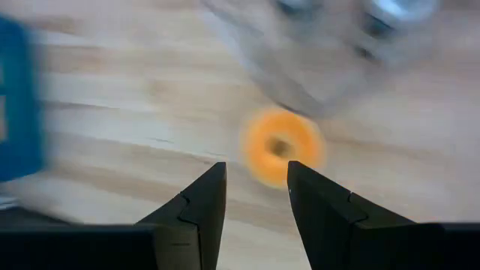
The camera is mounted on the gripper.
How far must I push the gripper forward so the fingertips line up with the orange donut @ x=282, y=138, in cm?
13.2 centimetres

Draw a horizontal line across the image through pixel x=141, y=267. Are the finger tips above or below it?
above

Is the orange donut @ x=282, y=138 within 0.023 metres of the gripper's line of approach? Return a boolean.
false

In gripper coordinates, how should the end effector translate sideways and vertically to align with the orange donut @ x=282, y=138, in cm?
right: 3.2 centimetres / down: 3.4 centimetres

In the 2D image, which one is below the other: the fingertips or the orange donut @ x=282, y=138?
the fingertips

